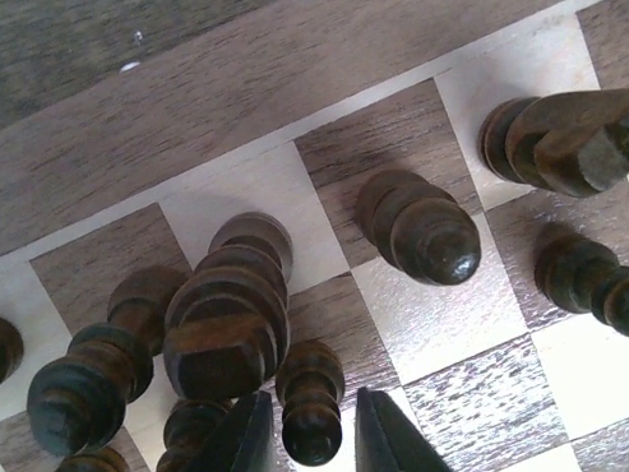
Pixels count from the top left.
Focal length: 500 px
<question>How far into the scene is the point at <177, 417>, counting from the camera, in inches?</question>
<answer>4.1 inches</answer>
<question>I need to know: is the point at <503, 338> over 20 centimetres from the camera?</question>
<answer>no</answer>
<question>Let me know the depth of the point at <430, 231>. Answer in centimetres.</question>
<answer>6.7 centimetres</answer>
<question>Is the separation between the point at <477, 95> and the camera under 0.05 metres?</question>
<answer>no</answer>
